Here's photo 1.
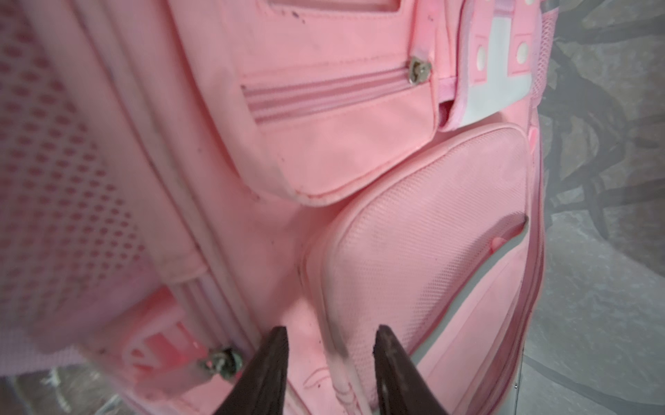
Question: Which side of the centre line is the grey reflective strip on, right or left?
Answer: right

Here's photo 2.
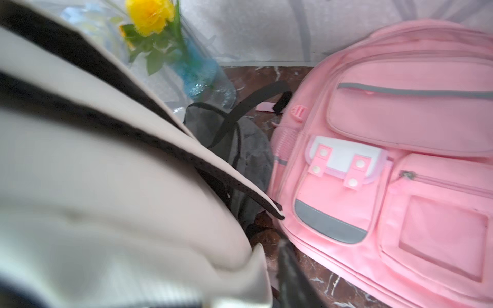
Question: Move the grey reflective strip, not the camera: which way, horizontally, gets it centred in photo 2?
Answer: left

